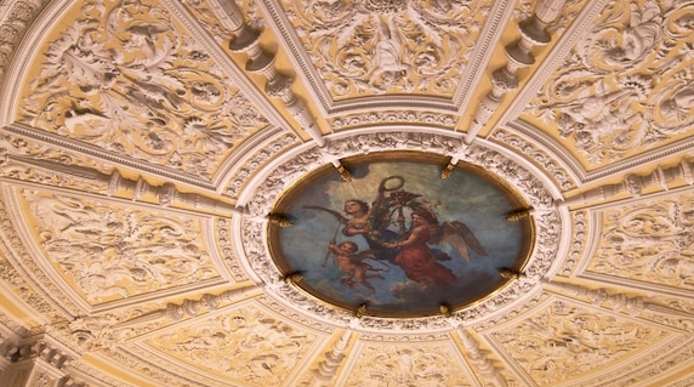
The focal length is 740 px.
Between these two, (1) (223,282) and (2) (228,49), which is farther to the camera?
(1) (223,282)

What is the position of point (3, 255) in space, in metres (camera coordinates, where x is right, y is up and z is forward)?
(-4.32, -0.78, 9.67)

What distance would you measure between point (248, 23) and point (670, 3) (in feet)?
13.9

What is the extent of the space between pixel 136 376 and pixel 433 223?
5395 mm

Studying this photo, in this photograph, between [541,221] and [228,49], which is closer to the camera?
[228,49]

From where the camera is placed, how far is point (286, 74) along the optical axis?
812cm

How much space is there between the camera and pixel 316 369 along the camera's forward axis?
39.5ft

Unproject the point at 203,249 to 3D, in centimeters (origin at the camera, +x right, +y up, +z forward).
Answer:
(-190, -74, 1000)

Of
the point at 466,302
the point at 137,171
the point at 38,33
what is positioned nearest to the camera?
the point at 38,33

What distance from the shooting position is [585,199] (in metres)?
9.14

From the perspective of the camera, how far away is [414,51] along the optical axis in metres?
7.90

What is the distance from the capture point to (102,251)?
9894mm

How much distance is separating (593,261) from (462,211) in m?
2.02

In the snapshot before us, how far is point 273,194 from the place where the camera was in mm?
9422

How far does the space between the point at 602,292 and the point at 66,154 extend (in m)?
7.26

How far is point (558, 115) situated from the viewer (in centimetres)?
834

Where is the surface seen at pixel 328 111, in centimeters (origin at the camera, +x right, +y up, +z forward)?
(-21, 95, 851)

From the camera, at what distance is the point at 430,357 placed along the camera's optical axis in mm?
11712

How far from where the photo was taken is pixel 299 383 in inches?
480

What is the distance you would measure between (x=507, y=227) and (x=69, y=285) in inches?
234

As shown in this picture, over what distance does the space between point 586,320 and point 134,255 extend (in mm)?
6471

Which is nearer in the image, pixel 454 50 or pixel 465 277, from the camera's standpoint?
pixel 454 50

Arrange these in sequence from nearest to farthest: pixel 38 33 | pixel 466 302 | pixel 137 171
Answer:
pixel 38 33
pixel 137 171
pixel 466 302
